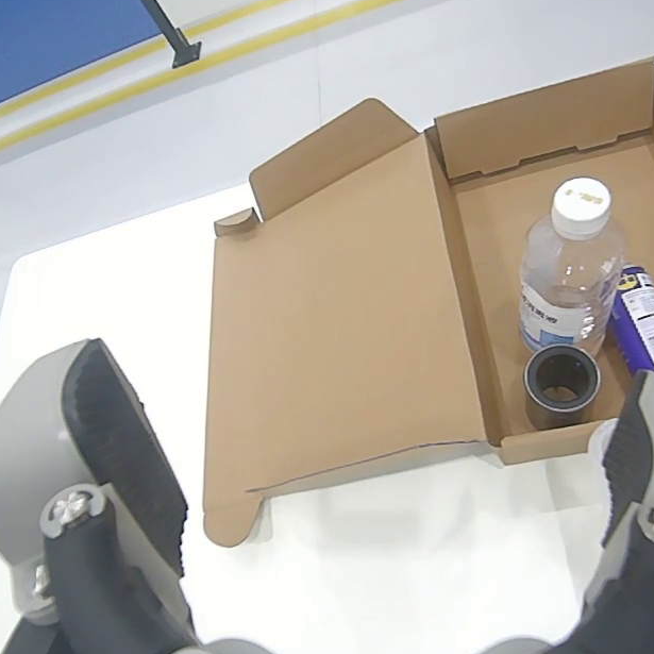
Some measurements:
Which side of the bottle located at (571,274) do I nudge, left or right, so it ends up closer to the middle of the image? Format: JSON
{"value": "right"}
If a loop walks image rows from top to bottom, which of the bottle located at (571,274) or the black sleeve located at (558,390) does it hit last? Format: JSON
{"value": "the black sleeve"}
